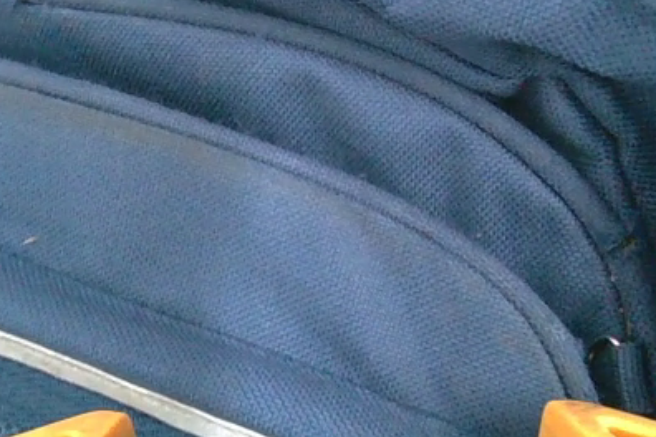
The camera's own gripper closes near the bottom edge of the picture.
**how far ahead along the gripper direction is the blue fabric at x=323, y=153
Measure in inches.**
Approx. 1.3 in.

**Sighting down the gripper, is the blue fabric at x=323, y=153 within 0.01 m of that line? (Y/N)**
N.

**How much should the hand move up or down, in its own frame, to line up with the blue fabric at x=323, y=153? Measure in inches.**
1.2 in up.

